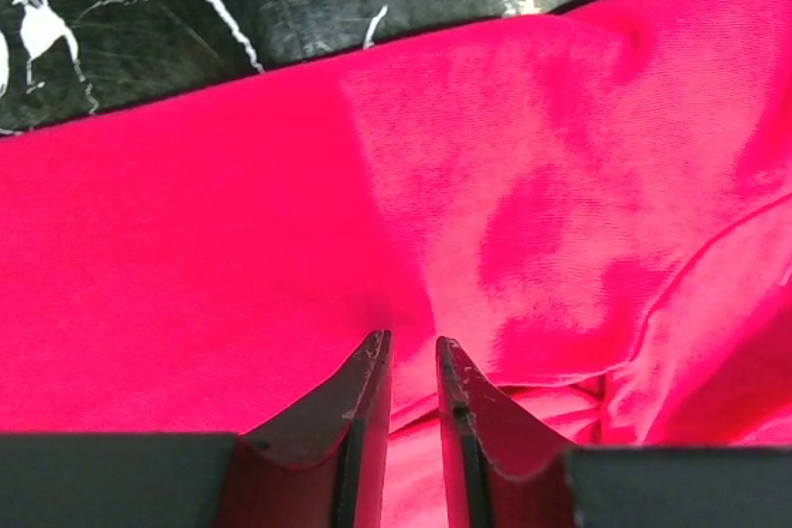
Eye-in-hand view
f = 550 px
the crimson cloth seen at (x=612, y=194) left or right of hand: right
axial distance tip to the crimson cloth seen at (x=612, y=194): 30 millimeters
